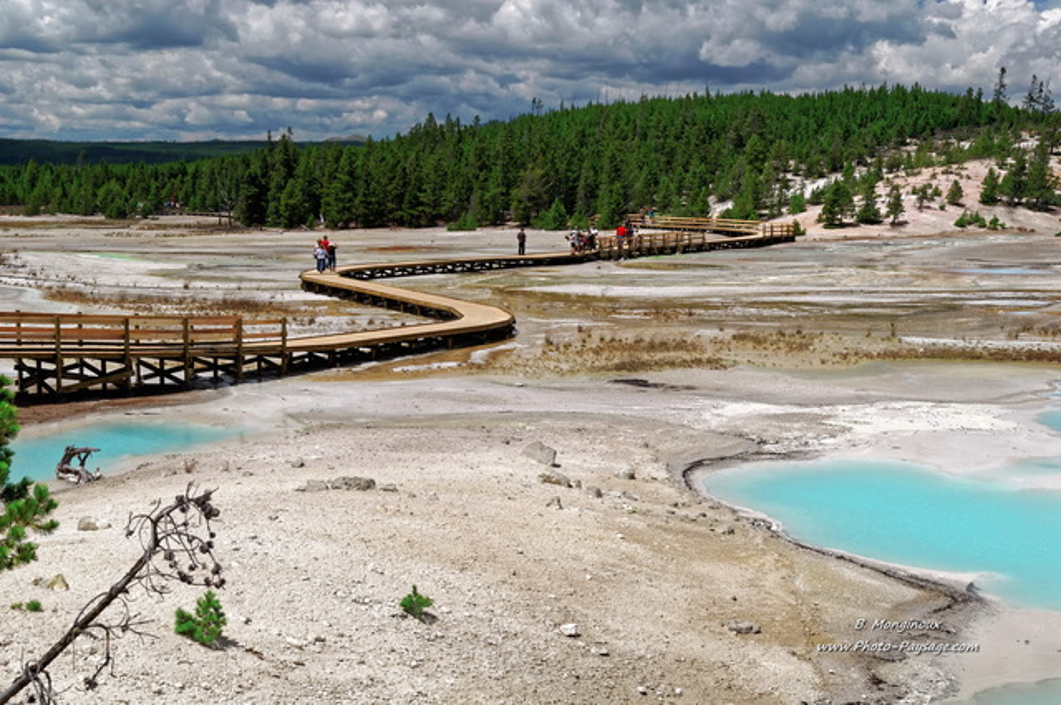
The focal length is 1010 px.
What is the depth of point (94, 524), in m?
12.195
